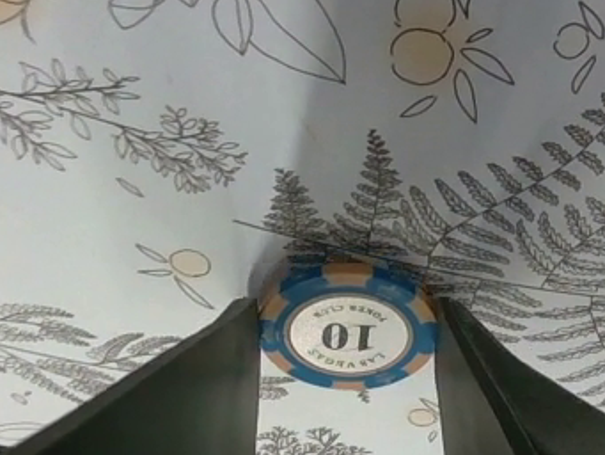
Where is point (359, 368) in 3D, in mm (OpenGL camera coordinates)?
(13, -32, -158)

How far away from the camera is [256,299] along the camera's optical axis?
0.14 m

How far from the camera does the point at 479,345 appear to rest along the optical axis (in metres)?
0.11

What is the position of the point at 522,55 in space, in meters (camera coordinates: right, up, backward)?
(0.036, 0.028, -0.112)

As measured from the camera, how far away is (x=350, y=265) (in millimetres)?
144

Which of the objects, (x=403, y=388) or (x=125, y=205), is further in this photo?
(x=403, y=388)

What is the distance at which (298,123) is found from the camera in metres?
0.12

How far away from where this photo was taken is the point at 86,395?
0.18 meters

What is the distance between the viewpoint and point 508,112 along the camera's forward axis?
0.12 metres

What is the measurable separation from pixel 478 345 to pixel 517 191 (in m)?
0.04

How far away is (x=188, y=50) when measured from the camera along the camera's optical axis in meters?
0.12

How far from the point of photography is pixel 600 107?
0.381ft

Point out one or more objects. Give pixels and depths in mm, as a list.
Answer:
- loose poker chip (352, 329): 151 mm

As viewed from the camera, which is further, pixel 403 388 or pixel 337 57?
pixel 403 388

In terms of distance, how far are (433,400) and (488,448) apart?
9.4cm

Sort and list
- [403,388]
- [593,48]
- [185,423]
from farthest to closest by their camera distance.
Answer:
[403,388] > [593,48] > [185,423]

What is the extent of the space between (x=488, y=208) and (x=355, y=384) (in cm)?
5.5

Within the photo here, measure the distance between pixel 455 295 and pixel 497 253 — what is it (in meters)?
0.01
